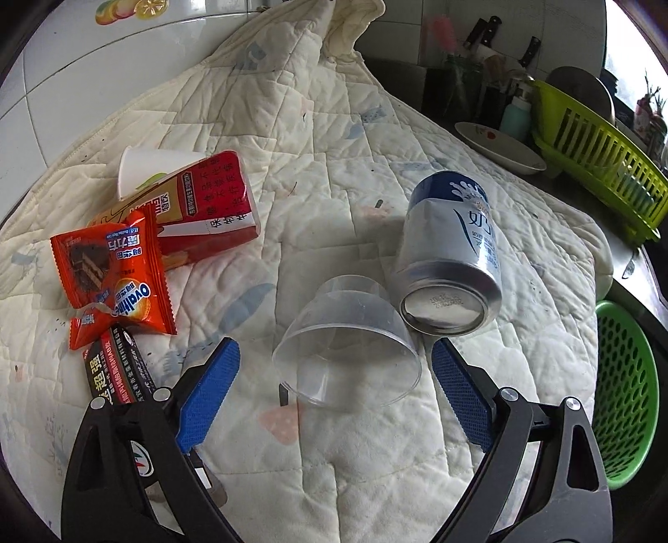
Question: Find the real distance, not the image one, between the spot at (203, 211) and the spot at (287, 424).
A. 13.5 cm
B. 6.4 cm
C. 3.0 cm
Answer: A

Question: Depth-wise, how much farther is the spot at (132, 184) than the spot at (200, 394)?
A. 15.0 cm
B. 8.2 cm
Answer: B

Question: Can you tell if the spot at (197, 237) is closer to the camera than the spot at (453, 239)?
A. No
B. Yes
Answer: A

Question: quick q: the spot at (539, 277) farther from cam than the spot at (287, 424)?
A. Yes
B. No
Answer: A

